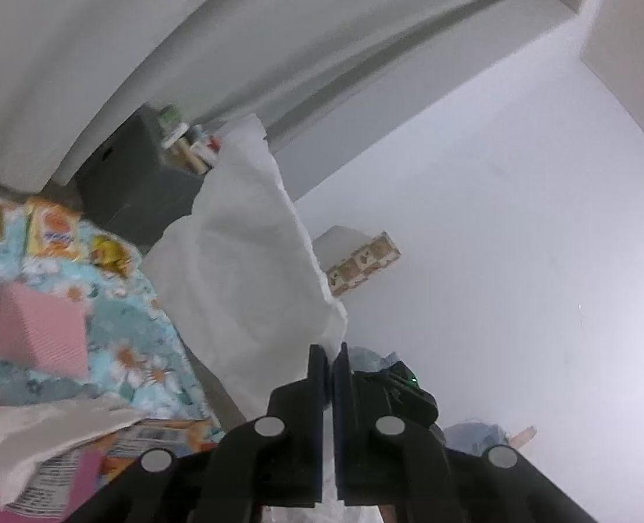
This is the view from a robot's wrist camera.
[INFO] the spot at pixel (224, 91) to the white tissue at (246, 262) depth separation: 1.18 m
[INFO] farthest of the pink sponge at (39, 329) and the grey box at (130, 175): The grey box
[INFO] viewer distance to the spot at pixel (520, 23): 1.35 m
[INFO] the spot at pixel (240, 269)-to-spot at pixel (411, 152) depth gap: 1.65 m
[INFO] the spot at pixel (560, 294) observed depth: 1.73 m
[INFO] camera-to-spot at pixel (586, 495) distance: 1.46 m
